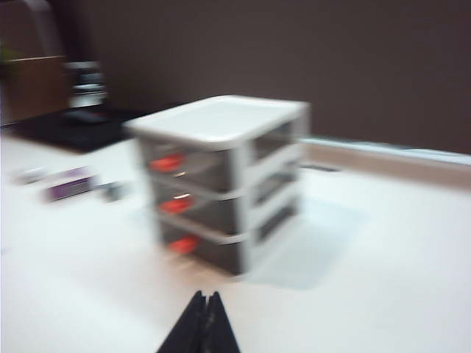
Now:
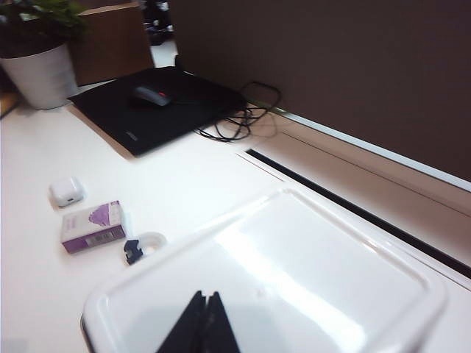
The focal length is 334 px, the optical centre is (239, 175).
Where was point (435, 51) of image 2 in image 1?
[303, 49]
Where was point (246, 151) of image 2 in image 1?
hidden
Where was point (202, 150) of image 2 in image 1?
hidden
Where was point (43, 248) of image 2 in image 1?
[25, 203]
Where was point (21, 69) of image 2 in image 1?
out of view
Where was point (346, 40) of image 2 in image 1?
[251, 51]
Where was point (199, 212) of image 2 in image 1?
hidden
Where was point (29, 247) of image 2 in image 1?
[11, 205]
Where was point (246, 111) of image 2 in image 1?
hidden
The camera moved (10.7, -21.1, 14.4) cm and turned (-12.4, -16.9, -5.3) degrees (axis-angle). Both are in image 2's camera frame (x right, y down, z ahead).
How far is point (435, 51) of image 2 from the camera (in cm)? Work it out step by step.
Same point in image 1: (303, 49)
Lens distortion: small
Without the rotation = (303, 49) rotated by (12.4, 16.9, 5.3) degrees = (450, -52)
Disparity in y = -52 - 51 = -103 px
Pixels from centre = -52 - 175 = -227 px
Depth = (focal length * move down - pixels from centre * move ahead) / disparity = (334 * (-21.1) - (-227) * 14.4) / (-103) = (-7047.4 - (-3268.8)) / (-103) = -3778.6 / (-103) = 36.7 cm
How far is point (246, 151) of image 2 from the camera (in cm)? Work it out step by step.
Same point in image 1: hidden, so can't triangulate
Depth ~ 66.0 cm
